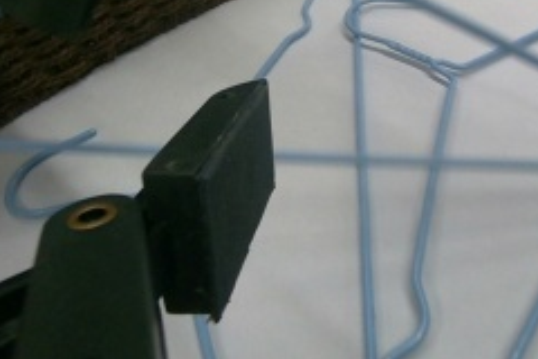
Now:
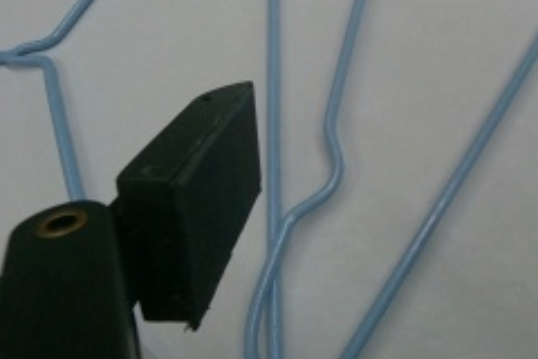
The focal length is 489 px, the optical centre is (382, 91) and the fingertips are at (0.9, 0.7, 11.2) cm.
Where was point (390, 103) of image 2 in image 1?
[465, 259]
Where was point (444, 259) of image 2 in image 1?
out of view
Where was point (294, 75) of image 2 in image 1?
[382, 229]
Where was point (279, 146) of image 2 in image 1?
[372, 293]
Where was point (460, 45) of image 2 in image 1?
[522, 208]
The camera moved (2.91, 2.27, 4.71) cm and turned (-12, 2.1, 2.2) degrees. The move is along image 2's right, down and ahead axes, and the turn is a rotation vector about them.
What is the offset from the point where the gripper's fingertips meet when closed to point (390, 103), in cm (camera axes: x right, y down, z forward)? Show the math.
Same point in image 1: (465, 259)
Lens distortion: small
Without the rotation = (465, 259) rotated by (12, -2.1, -2.2) degrees = (447, 147)
Disparity in x = 447 − 390 = 57 px
Pixels from centre = 447 − 382 = 65 px
Depth = (focal length × move right − pixels from centre × move ahead) ÷ disparity = (489 × 2.91 − 65 × 4.71) ÷ 57 = (1422.99 − 306.15) ÷ 57 = 1116.84 ÷ 57 = 19.6 cm
Right of the camera = (x − centre x) × depth ÷ focal length = (390 − 382) × 19.6 ÷ 489 = 0.3 cm
Down from the camera = (y − centre y) × depth ÷ focal length = (103 − 91) × 19.6 ÷ 489 = 0.5 cm
From the fingertips = (right, down, depth) − fingertips = (0.3, 0.5, 19.6) − (0.9, 0.7, 11.2) = (-0.6, -0.2, 8.4) cm
Between the fingers? no
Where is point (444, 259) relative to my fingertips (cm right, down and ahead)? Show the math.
Same point in image 1: out of view, so can't triangulate
Depth by eye ≈ 15.9 cm
Right of the camera = (x − centre x) × depth ÷ focal length = (444 − 382) × 15.9 ÷ 489 = 2.0 cm
Down from the camera = (y − centre y) × depth ÷ focal length = (259 − 91) × 15.9 ÷ 489 = 5.5 cm
From the fingertips = (right, down, depth) − fingertips = (2.0, 5.5, 15.9) − (0.9, 0.7, 11.2) = (1.1, 4.8, 4.7) cm
Between the fingers? no
